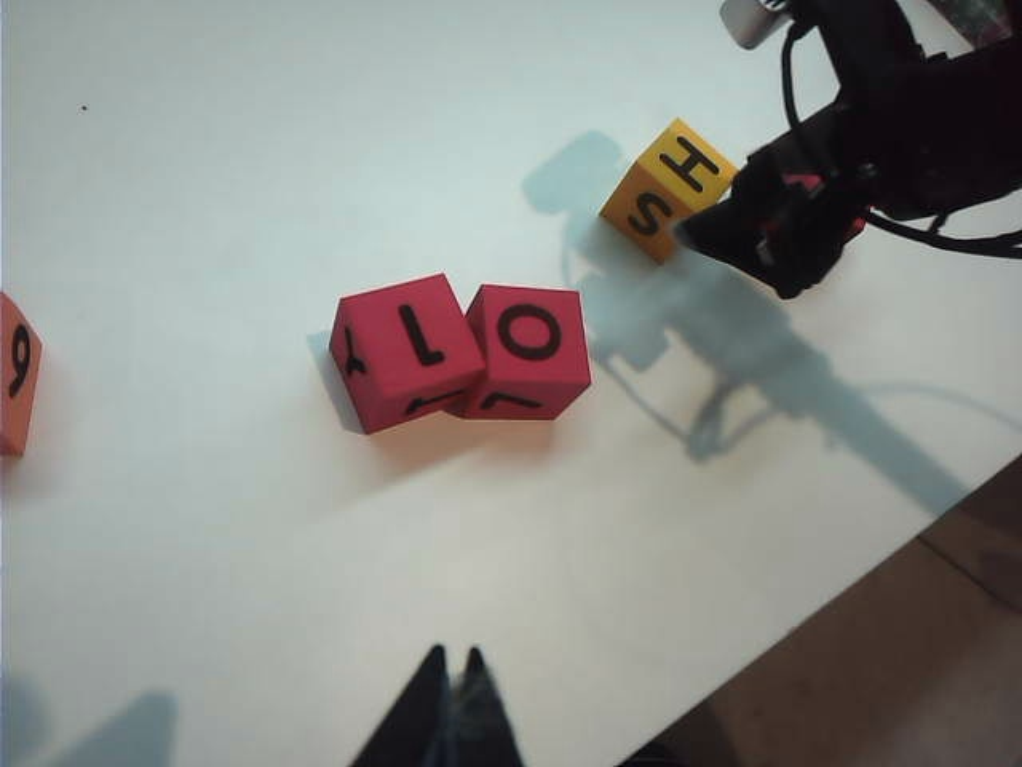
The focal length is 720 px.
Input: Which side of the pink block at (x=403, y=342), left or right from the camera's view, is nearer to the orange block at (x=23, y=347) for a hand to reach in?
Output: left
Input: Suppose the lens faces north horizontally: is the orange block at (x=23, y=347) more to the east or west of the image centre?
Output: west
